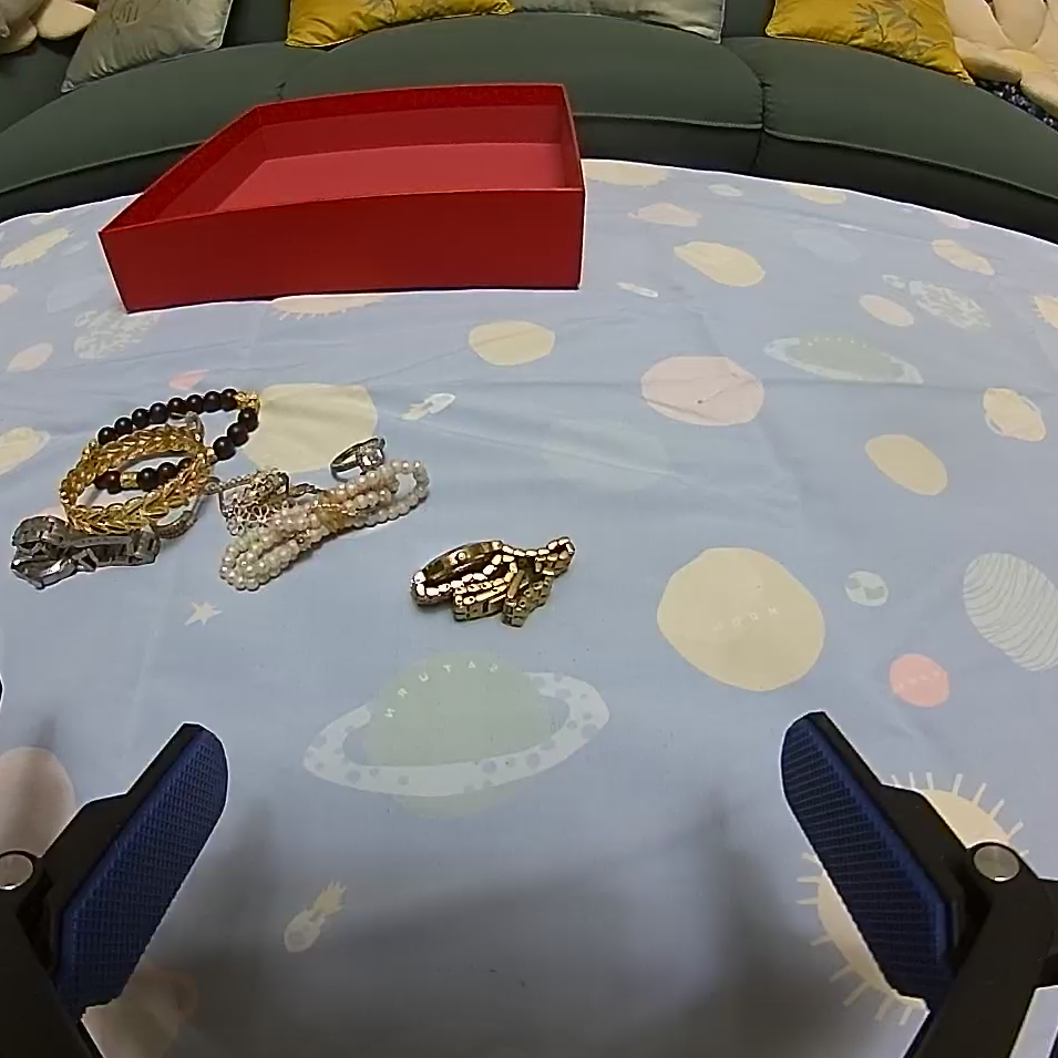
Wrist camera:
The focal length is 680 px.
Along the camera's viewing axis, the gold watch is 7.2 inches out.
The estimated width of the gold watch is 0.8 inches.
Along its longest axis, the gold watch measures 1.5 inches.
